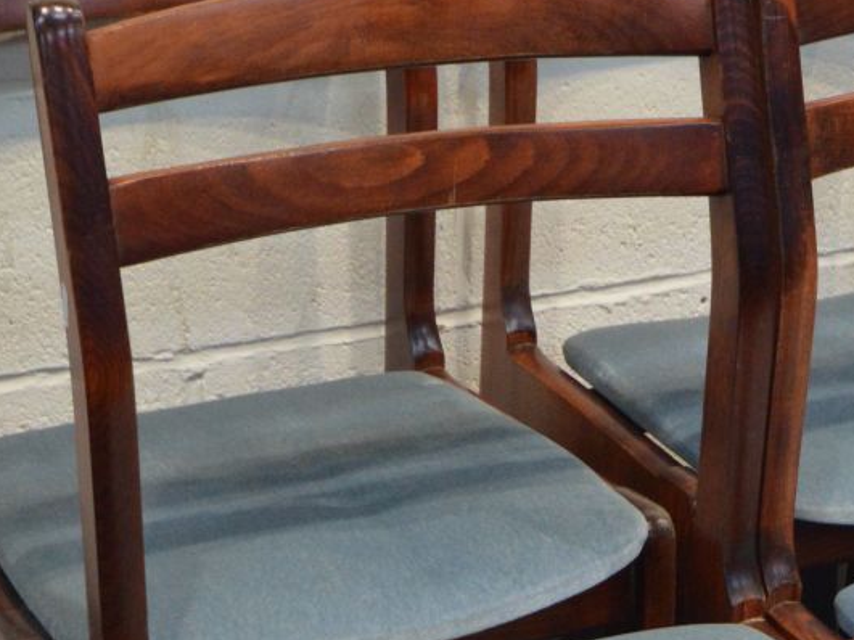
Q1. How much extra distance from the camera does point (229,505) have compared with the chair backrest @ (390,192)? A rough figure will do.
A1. roughly 0.2 meters

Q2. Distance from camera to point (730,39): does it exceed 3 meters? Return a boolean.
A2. false

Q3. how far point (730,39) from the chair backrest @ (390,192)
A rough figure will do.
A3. roughly 0.2 meters

